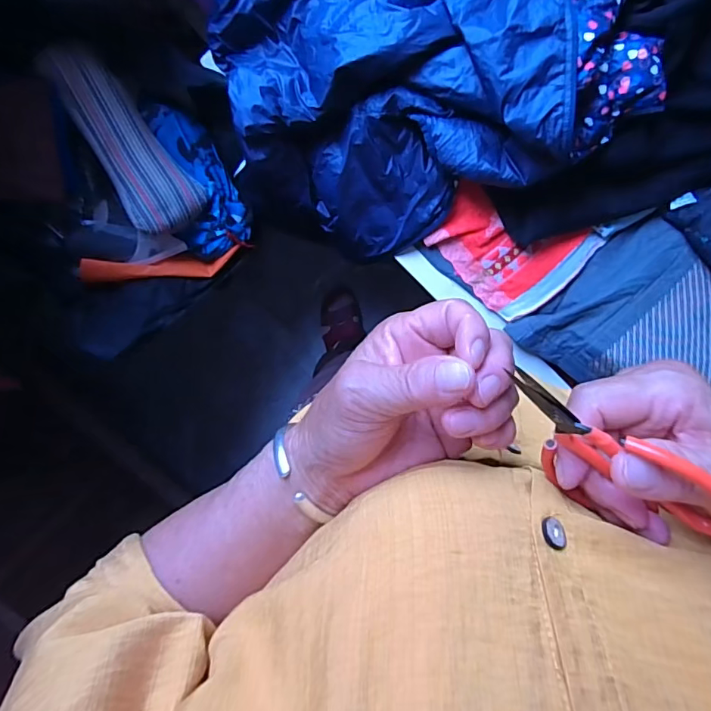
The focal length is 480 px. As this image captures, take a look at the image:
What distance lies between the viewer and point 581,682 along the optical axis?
185 millimetres

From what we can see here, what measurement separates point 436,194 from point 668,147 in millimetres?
315

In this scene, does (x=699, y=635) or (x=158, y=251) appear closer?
(x=699, y=635)

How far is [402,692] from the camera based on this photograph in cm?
18.5

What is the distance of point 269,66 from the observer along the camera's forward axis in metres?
0.580

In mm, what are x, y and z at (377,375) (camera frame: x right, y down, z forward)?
(11, 6, 224)

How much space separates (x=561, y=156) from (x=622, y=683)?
1.750 ft

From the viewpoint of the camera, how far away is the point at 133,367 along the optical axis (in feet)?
3.692

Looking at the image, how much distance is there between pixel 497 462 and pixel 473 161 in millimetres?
420

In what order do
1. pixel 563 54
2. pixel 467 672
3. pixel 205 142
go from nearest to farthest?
pixel 467 672, pixel 563 54, pixel 205 142

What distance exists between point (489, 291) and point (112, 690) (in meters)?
0.651

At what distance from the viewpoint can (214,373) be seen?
4.327 feet

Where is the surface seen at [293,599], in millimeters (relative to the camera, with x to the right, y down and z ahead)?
(-25, 100, 228)

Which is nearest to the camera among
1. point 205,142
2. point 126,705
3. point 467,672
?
point 467,672

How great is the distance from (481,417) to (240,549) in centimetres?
14.8

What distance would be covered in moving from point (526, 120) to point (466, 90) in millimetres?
87

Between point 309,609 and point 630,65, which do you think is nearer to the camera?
point 309,609

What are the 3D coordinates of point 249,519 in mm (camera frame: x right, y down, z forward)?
(-55, 81, 275)

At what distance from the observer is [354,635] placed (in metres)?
0.197

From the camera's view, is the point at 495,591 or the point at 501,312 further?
the point at 501,312

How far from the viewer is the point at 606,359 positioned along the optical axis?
722 mm

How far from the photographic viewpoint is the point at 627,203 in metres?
0.644

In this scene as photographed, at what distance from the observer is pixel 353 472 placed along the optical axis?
0.838 ft
